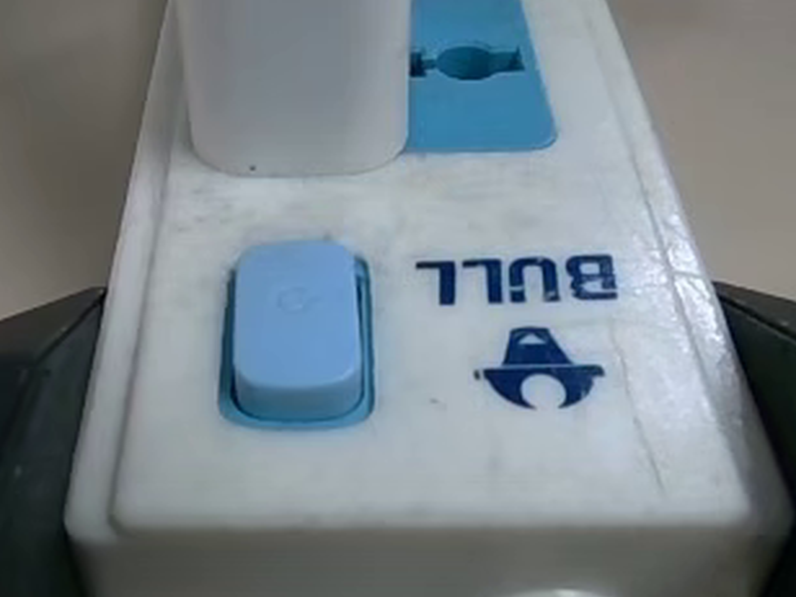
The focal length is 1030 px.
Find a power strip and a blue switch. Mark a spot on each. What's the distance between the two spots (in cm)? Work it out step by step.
Power strip: at (546, 471), depth ~ 7.9 cm
Blue switch: at (293, 321), depth ~ 8.6 cm
Difference in the image plane ~ 2.3 cm
Depth difference = 8.6 - 7.9 = 0.7 cm
Total distance = sqrt(difference in the image plane**2 + depth difference**2) = sqrt(2.3**2 + 0.7**2) = 2.4 cm
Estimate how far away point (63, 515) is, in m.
0.081
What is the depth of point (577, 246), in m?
0.096
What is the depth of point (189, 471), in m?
0.080
